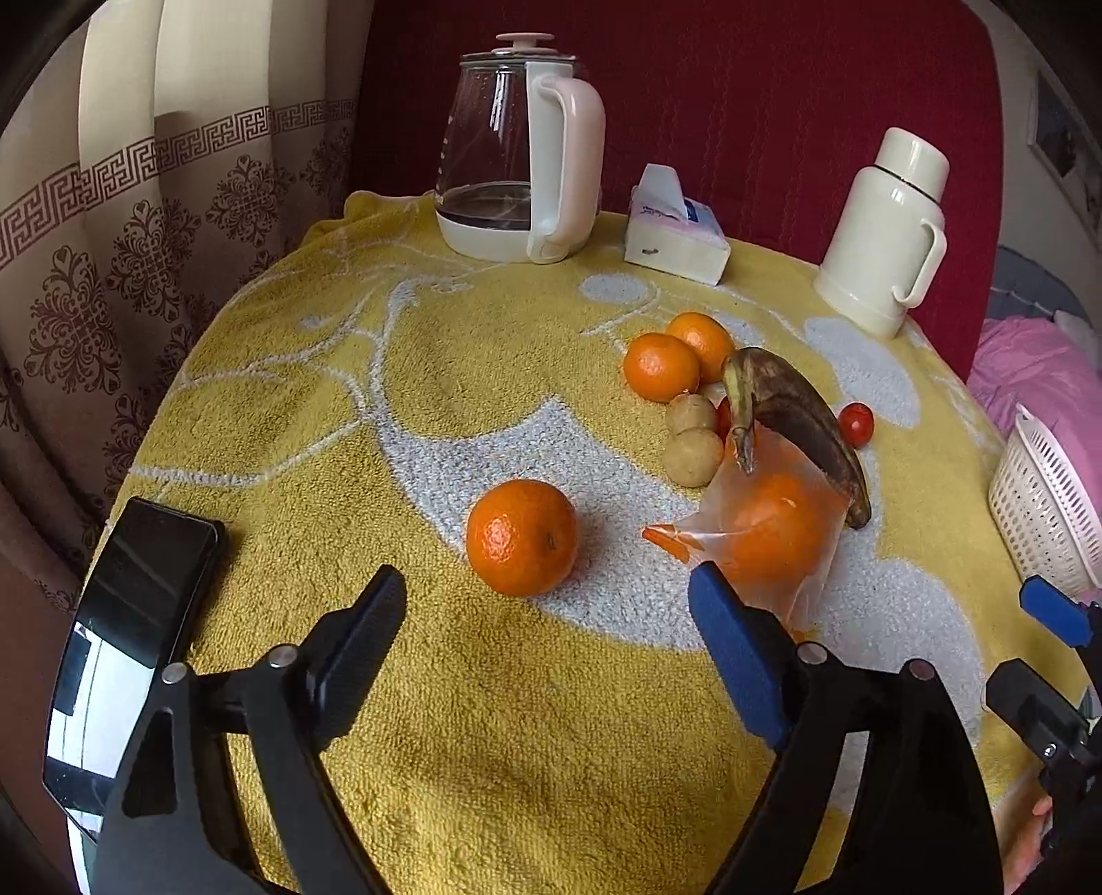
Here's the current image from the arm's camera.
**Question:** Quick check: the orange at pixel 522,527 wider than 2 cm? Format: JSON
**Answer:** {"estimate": true}

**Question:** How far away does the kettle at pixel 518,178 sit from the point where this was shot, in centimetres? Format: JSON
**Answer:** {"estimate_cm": 28.5}

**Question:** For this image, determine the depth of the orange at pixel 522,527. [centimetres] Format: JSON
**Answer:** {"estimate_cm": 12.9}

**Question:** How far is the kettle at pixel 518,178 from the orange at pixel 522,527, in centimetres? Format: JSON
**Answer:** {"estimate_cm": 28.9}

